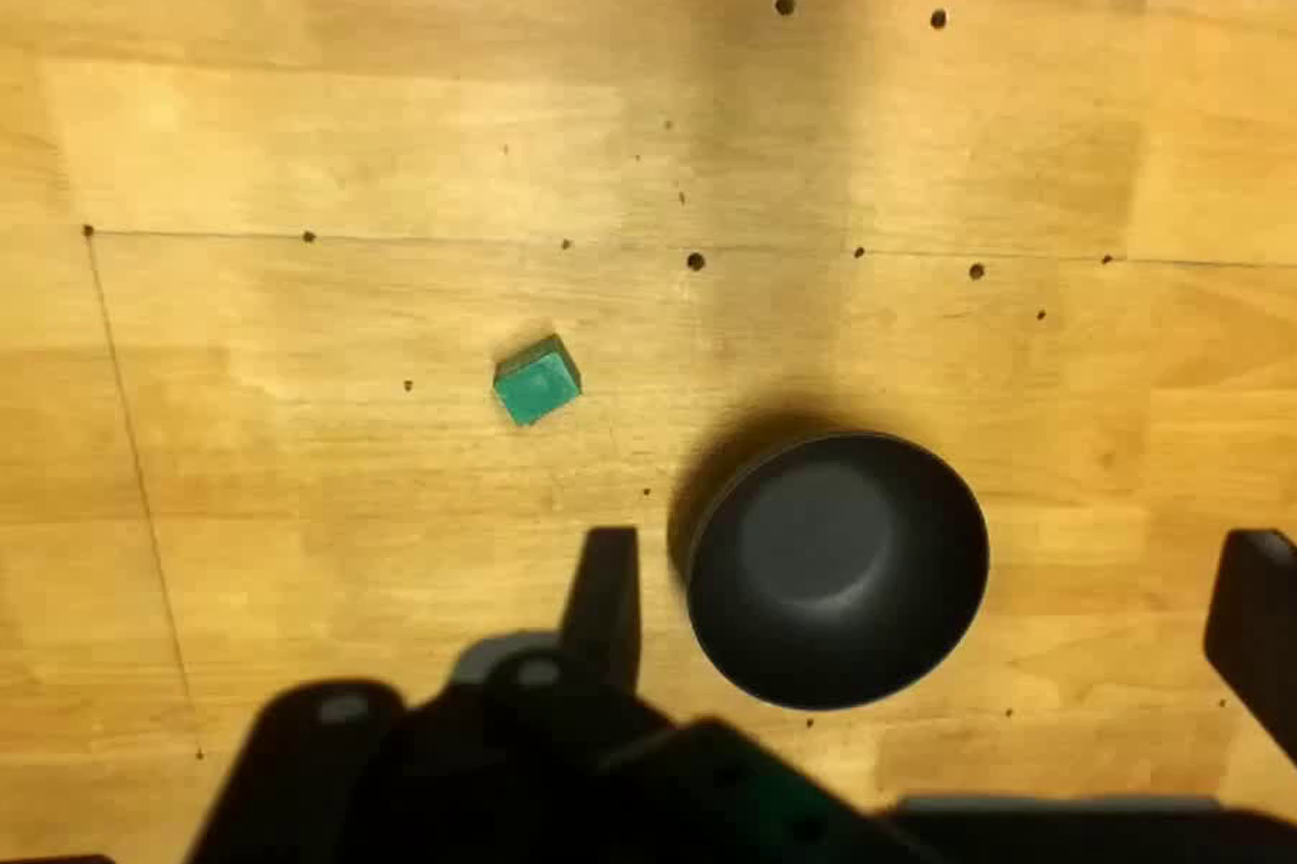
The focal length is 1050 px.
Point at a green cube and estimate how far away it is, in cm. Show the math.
Position in the image: (535, 377)
Endpoints: (502, 401), (572, 361)
Size in pixels = √((572 - 502)² + (401 - 361)²) = 81 px
Physical size ≈ 4.1 cm
Depth = focal length × physical size / size in pixels = 1050 × 4.1 / 81 = 53.1 cm
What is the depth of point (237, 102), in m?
0.49
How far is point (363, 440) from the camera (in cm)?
55.2
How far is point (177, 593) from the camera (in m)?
0.57
